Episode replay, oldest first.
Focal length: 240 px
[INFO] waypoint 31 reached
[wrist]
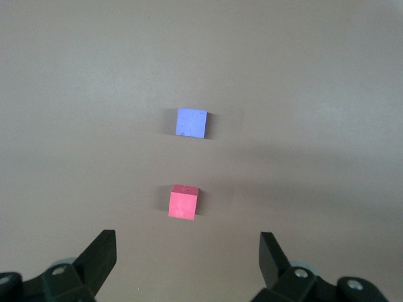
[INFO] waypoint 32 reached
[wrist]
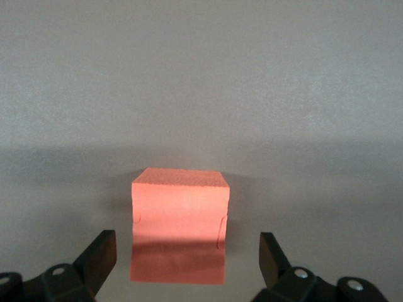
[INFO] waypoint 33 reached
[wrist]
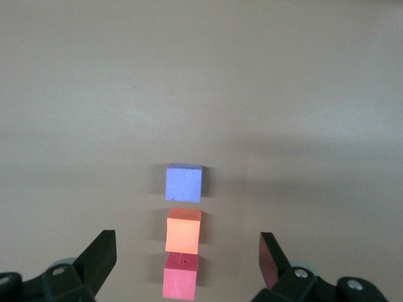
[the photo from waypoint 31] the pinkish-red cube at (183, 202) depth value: 550 mm
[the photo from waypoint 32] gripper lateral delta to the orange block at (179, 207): Left 4 mm
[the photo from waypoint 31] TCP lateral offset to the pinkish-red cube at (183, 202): Left 35 mm
